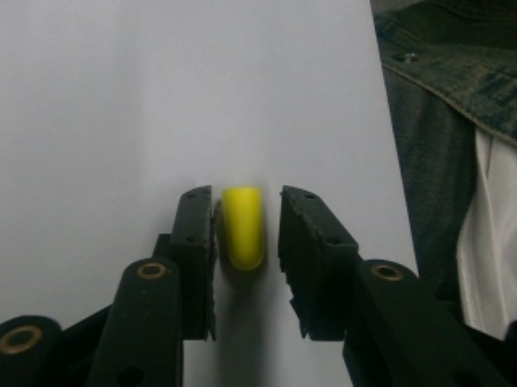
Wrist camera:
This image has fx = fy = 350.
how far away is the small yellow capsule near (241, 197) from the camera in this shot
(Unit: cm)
10.6 centimetres
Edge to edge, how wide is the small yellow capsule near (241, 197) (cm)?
1.2 centimetres
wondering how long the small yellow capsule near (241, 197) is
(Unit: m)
0.025 metres
